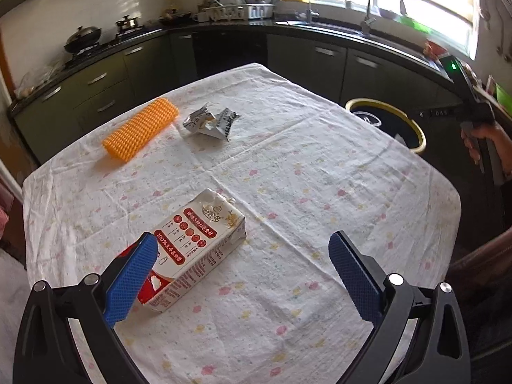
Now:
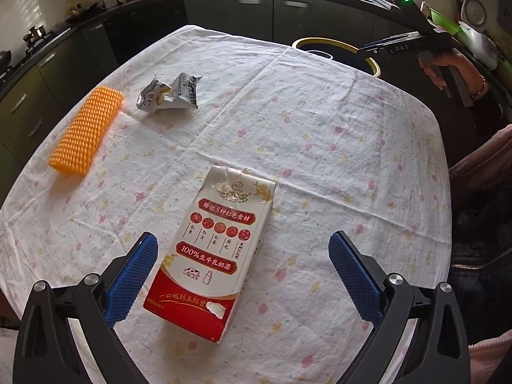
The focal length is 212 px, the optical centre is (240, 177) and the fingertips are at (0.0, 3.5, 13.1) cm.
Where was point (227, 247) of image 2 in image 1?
[186, 246]
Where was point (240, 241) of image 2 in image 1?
[196, 246]
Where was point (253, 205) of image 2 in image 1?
[220, 226]
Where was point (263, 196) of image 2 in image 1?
[230, 223]
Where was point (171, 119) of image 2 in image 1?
[205, 144]
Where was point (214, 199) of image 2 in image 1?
[197, 211]
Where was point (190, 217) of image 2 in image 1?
[174, 217]
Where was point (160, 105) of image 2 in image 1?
[201, 130]
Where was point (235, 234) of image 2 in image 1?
[196, 240]
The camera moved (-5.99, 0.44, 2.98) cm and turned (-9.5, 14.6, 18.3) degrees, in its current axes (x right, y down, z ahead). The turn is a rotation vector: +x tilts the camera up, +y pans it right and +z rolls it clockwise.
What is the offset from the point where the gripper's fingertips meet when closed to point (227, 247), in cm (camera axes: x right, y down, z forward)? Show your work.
Match in image 1: (186, 246)
Lens distortion: small
With the camera's turn undone = (186, 246) rotated by (9.5, -14.6, -18.3) degrees = (149, 236)
Parallax in x = 149 - 227 = -78 px
Pixels from centre = 149 - 240 = -91 px
Depth = (focal length * move right - pixels from centre * move ahead) / parallax = (212 * (-5.99) - (-91) * 2.98) / (-78) = (-1269.88 - (-271.18)) / (-78) = -998.7 / (-78) = 12.8 cm
Right of the camera ~ -0.8 cm
Down from the camera ~ 4.4 cm
Offset = (right, down, depth) - fingertips = (-0.8, 4.4, 12.8) - (0.0, 3.5, 13.1) = (-0.8, 0.9, -0.3) cm
Between the fingers? yes
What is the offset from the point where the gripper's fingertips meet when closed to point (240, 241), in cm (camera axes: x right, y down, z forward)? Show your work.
Match in image 1: (196, 246)
Lens distortion: small
With the camera's turn undone = (196, 246) rotated by (9.5, -14.6, -18.3) degrees = (160, 232)
Parallax in x = 160 - 240 = -80 px
Pixels from centre = 160 - 240 = -80 px
Depth = (focal length * move right - pixels from centre * move ahead) / parallax = (212 * (-5.99) - (-80) * 2.98) / (-80) = (-1269.88 - (-238.4)) / (-80) = -1031.48 / (-80) = 12.9 cm
Right of the camera ~ 0.0 cm
Down from the camera ~ 4.1 cm
Offset = (right, down, depth) - fingertips = (0.0, 4.1, 12.9) - (0.0, 3.5, 13.1) = (0.0, 0.6, -0.2) cm
Between the fingers? yes
